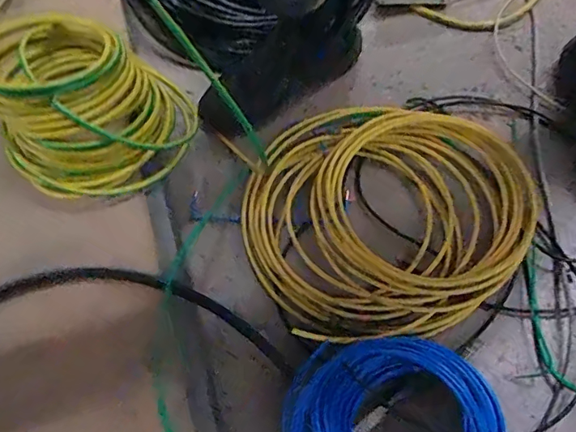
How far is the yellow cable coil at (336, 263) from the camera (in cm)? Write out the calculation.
Opposite edges: (239, 216), (538, 216)
Physical size ≈ 38.6 cm
Size in the image = 538 - 239 = 299 px
Focal length ≈ 470 px
Depth = focal length * physical size / size in the image = 470 * 38.6 / 299 = 60.7 cm
